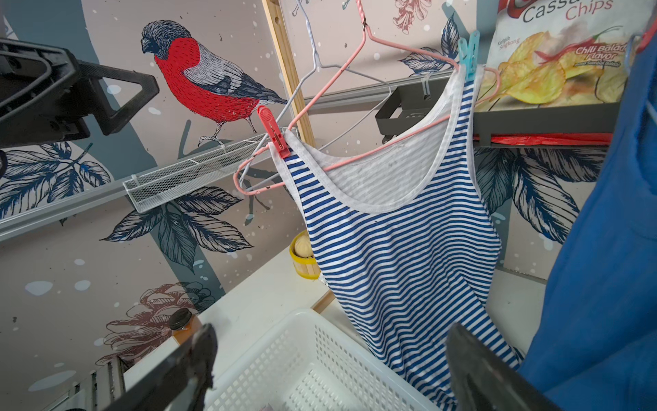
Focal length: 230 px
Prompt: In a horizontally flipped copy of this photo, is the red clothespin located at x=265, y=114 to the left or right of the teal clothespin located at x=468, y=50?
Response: Right

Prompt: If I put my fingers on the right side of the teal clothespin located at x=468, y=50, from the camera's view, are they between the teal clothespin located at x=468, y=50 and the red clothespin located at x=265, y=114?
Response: No

